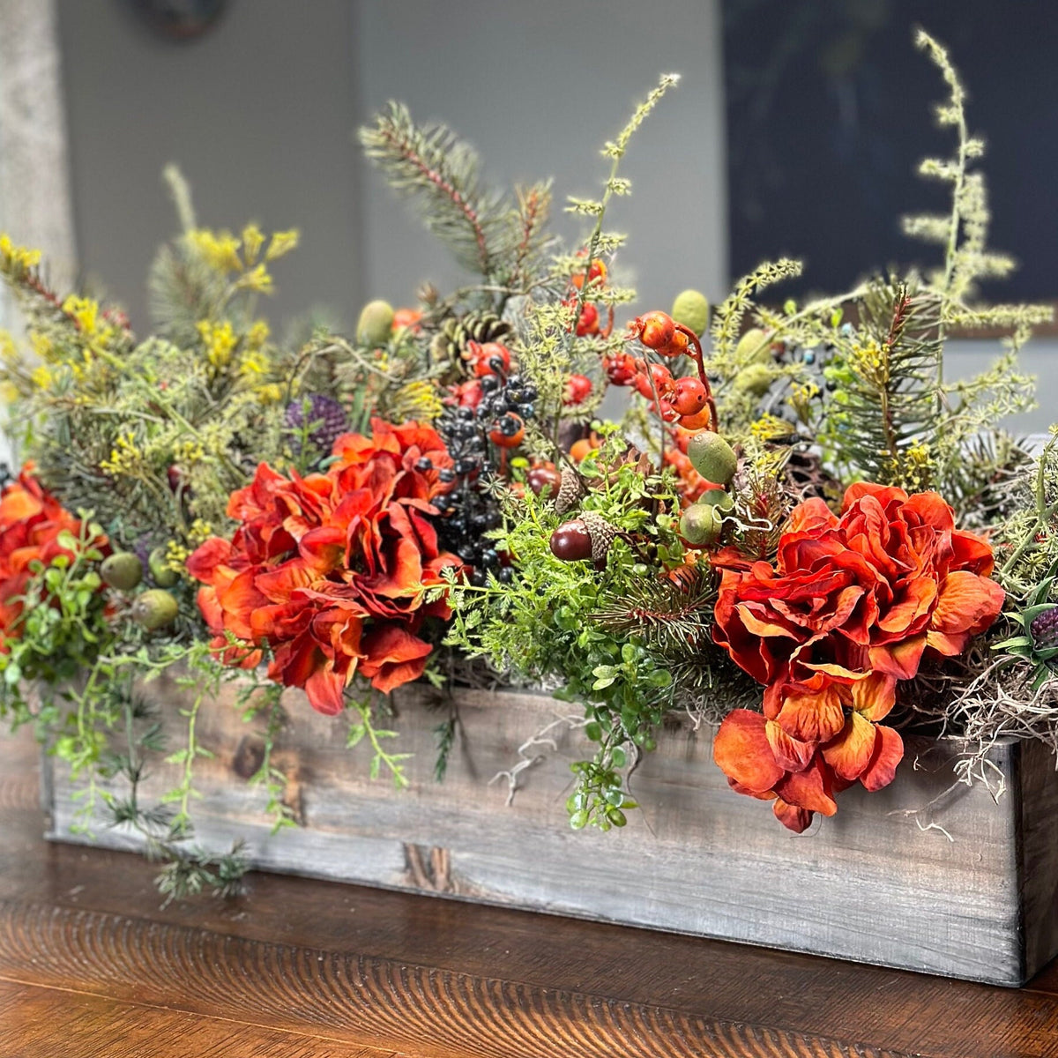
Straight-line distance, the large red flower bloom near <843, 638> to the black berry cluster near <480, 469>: 0.244 meters.
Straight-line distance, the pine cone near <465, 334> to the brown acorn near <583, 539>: 0.263 meters.
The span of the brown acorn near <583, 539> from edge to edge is 0.026 meters.
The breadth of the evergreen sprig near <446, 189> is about 0.050 meters.
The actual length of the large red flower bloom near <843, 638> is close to 0.172 meters.
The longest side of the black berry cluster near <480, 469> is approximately 0.122 meters.
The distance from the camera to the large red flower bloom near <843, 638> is 0.998 meters.
